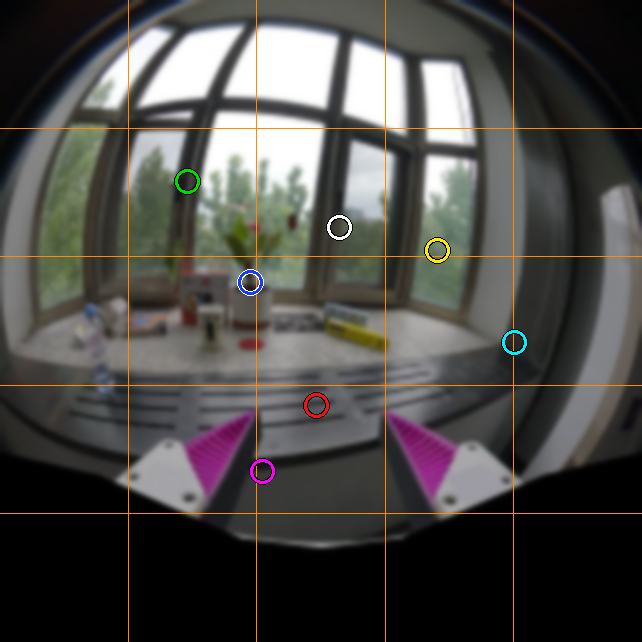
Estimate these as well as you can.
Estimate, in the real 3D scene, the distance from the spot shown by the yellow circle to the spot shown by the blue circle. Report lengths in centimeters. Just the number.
118.3
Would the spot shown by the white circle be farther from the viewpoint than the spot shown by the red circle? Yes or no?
yes
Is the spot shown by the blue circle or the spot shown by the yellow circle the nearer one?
spot shown by the blue circle
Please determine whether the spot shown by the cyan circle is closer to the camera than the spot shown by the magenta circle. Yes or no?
no
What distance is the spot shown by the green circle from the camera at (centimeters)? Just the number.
92.5
